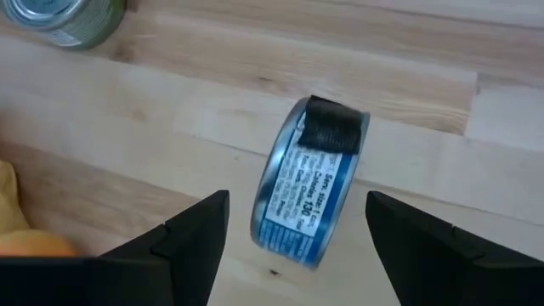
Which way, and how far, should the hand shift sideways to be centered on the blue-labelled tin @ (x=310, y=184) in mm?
right 4 millimetres
